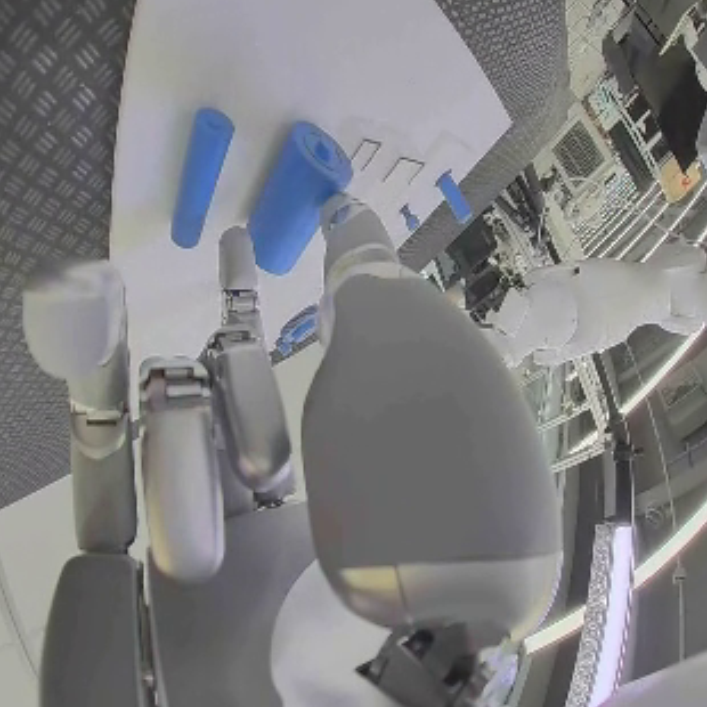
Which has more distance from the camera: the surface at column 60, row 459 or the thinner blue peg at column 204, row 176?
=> surface at column 60, row 459
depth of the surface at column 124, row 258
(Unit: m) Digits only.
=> 0.111
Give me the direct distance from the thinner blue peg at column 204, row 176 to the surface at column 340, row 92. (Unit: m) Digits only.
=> 0.073
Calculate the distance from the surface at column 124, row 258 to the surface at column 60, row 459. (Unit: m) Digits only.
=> 0.293
